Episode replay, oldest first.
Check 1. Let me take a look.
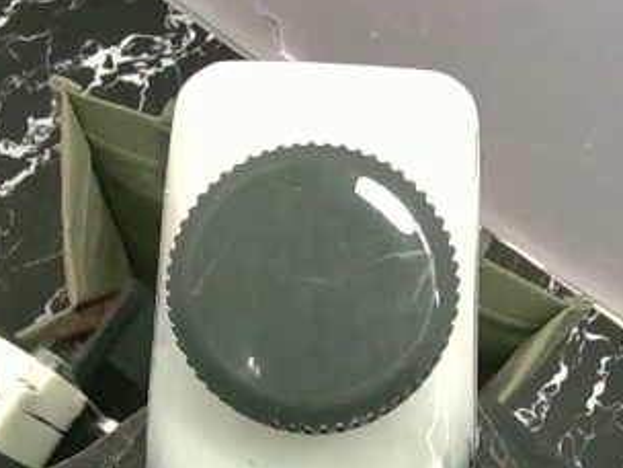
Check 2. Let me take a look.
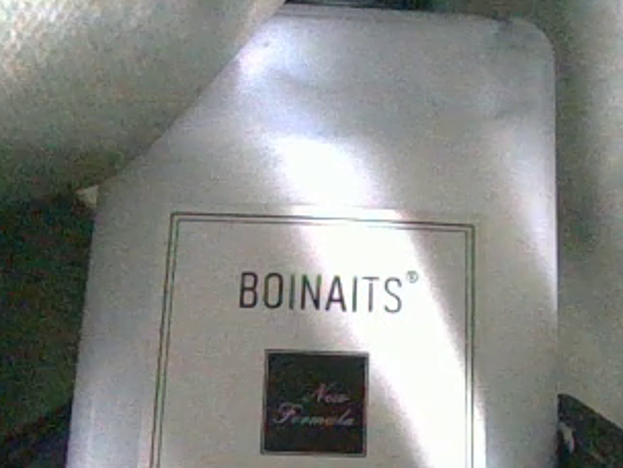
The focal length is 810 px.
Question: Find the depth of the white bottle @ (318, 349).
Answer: 4.6 inches

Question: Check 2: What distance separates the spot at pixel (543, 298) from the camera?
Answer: 4.7 inches

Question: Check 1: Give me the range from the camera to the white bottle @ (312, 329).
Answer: 3.7 inches

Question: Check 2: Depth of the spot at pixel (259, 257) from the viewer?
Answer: 4.8 inches

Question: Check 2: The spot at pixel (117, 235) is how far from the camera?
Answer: 4.8 inches

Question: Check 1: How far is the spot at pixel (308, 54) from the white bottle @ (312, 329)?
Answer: 26.3 inches

